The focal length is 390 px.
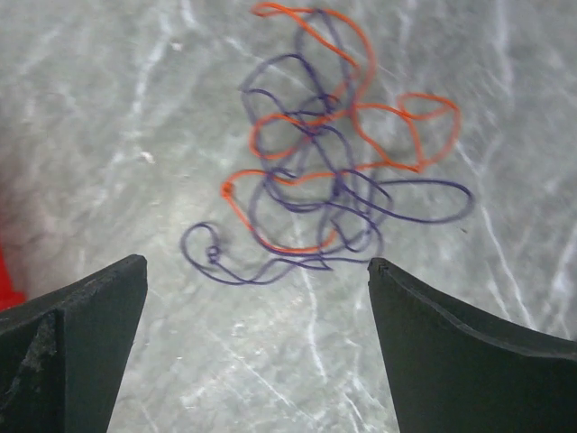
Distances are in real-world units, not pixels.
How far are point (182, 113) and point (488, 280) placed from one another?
0.752 feet

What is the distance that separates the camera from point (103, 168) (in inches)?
10.12

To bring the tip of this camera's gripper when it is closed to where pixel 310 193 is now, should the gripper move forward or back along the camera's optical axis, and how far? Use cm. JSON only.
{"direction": "forward", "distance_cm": 10.7}

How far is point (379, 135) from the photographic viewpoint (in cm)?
24.7

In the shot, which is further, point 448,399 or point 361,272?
point 361,272

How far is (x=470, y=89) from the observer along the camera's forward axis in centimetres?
24.0

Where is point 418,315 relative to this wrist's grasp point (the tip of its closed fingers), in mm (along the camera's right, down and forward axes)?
(45, 7, -50)

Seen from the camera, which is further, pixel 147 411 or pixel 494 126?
pixel 147 411

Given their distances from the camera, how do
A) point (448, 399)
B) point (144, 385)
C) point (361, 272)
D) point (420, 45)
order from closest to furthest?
point (448, 399) < point (420, 45) < point (361, 272) < point (144, 385)

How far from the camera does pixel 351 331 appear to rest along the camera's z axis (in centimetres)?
27.7

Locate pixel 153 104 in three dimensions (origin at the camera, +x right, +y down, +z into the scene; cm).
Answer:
(-8.7, -7.2, 24.7)

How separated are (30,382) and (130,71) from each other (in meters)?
0.215

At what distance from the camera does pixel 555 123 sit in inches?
9.55

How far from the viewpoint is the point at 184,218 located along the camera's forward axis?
0.263 m

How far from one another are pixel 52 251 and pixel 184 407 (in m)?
0.152

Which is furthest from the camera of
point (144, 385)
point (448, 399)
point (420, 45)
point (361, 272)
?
point (144, 385)

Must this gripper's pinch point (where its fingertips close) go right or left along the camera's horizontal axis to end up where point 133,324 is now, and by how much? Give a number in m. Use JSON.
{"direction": "left", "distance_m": 0.041}

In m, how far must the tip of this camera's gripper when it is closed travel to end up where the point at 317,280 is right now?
0.128

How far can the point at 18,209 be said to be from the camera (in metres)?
0.266

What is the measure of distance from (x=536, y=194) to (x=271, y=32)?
194mm

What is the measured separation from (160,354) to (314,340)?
0.377 ft

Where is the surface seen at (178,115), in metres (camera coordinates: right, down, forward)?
(-0.071, -0.065, 0.248)

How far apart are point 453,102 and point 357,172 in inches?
2.78

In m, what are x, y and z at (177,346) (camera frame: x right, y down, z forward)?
(-0.082, 0.096, 0.284)

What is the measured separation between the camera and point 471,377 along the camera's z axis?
74mm

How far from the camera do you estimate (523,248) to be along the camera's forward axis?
260 mm

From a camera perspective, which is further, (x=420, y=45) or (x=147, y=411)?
(x=147, y=411)
